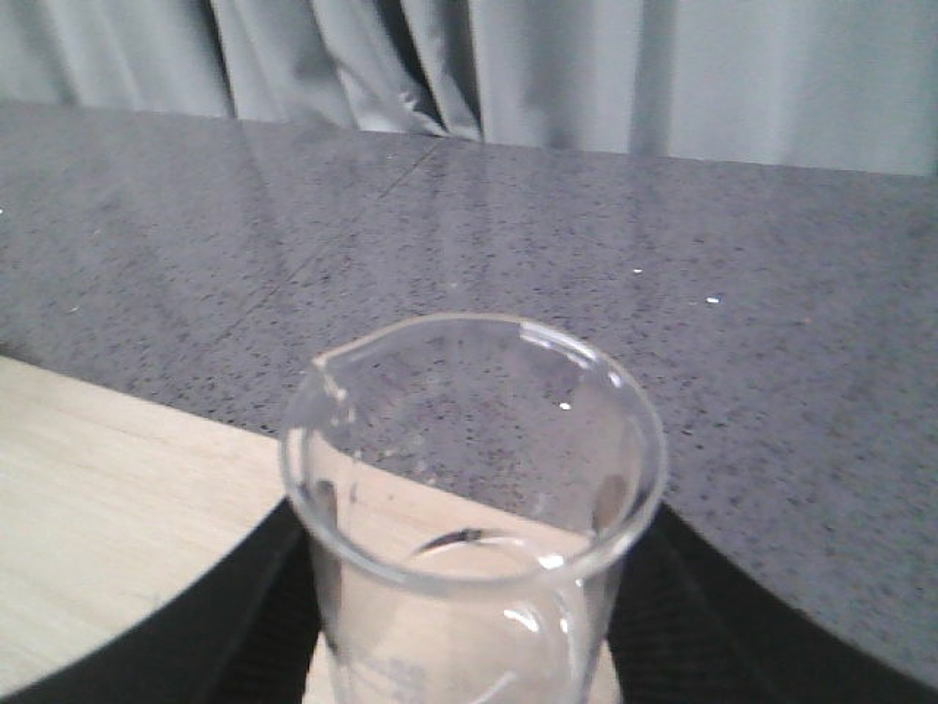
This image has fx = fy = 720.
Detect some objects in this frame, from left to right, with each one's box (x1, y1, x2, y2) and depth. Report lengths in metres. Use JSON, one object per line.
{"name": "gray curtain", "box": [0, 0, 938, 175], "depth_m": 0.421}
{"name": "light wooden board", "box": [0, 358, 478, 695], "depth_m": 0.241}

